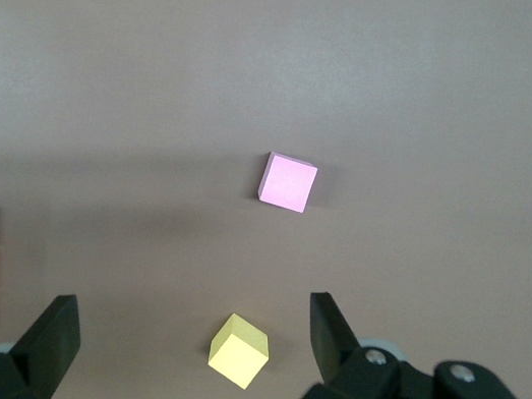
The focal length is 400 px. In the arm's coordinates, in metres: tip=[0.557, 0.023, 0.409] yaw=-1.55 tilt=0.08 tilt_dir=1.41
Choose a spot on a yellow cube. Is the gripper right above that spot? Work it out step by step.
Yellow cube: pixel (240, 347)
Going straight down, the gripper lands at: (234, 168)
Offset right in the picture ≈ 0.009 m
Offset up in the picture ≈ -0.241 m
Picture right, in the arm's axes = (cos(yaw), sin(yaw)) = (cos(-1.55), sin(-1.55)) = (0.021, -1.000)
Picture up, in the arm's axes = (-sin(yaw), cos(yaw)) = (1.000, 0.021)
Move = offset right · picture right + offset up · picture up = 0.009 · (0.021, -1.000) + (-0.241) · (1.000, 0.021) = (-0.241, -0.014) m
Goal = tip + move = (0.557, 0.023) + (-0.241, -0.014) = (0.316, 0.009) m
Length of the move = √((-0.241)² + (-0.014)²) = 0.241 m
Lined up (within 0.02 m)? 0.241 ≥ 0.02, so no
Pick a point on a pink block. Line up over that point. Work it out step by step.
Pink block: pixel (287, 180)
Going straight down, the gripper lands at: (234, 168)
Offset right in the picture ≈ 0.071 m
Offset up in the picture ≈ -0.007 m
Picture right, in the arm's axes = (cos(yaw), sin(yaw)) = (cos(-1.55), sin(-1.55)) = (0.021, -1.000)
Picture up, in the arm's axes = (-sin(yaw), cos(yaw)) = (1.000, 0.021)
Move = offset right · picture right + offset up · picture up = 0.071 · (0.021, -1.000) + (-0.007) · (1.000, 0.021) = (-0.006, -0.071) m
Goal = tip + move = (0.557, 0.023) + (-0.006, -0.071) = (0.551, -0.048) m
Length of the move = √((-0.006)² + (-0.071)²) = 0.071 m
Already lined up (within 0.02 m)? 0.071 ≥ 0.02, so no
